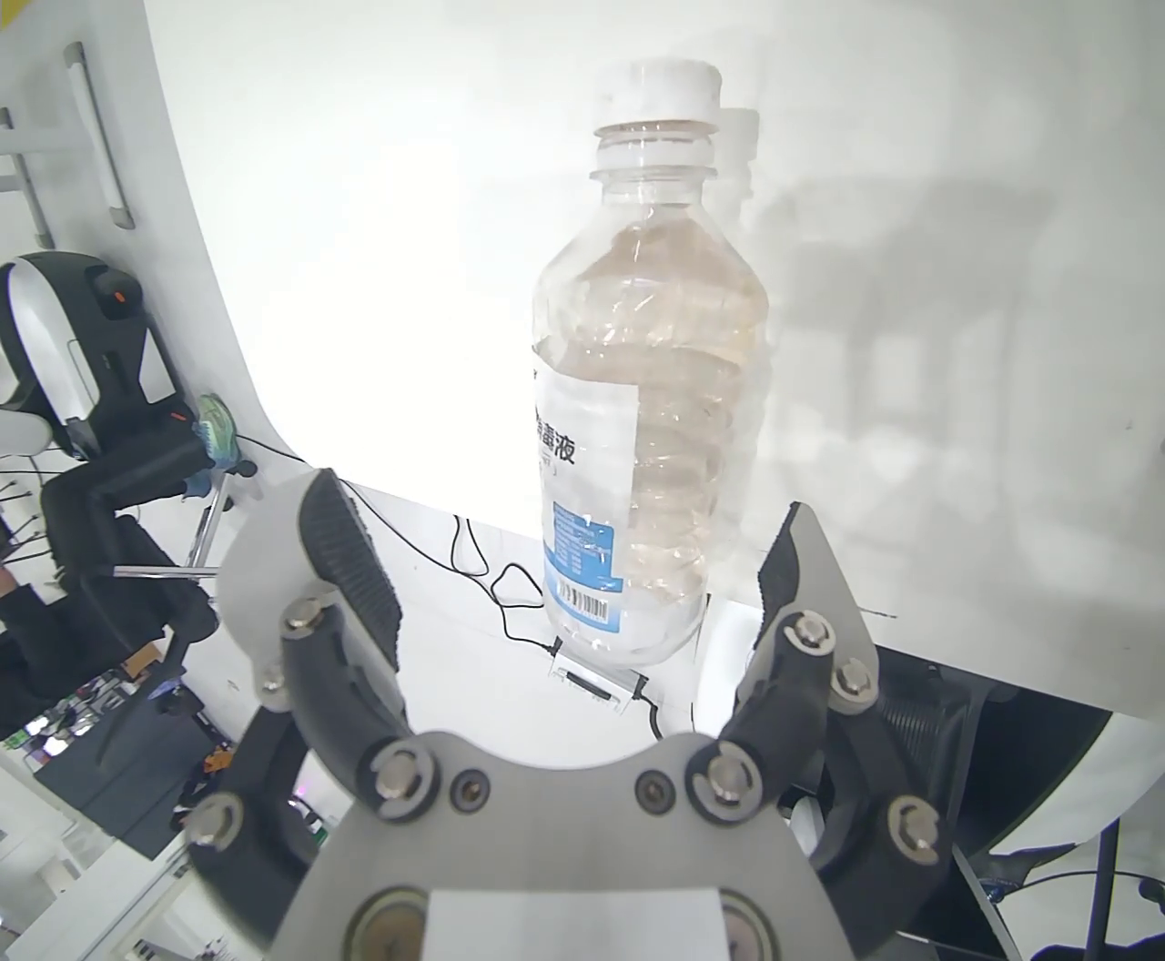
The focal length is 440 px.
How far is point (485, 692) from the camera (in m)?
1.60
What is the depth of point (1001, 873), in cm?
55.2
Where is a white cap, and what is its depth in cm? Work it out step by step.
Position in the image: (659, 95)
Edges: (656, 58), (659, 120)
Span in pixels = √((659 - 656)² + (120 - 58)²) = 62 px
Physical span ≈ 1.2 cm
Distance = focal length × physical span / span in pixels = 440 × 1.2 / 62 = 8.5 cm
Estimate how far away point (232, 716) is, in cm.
391.0
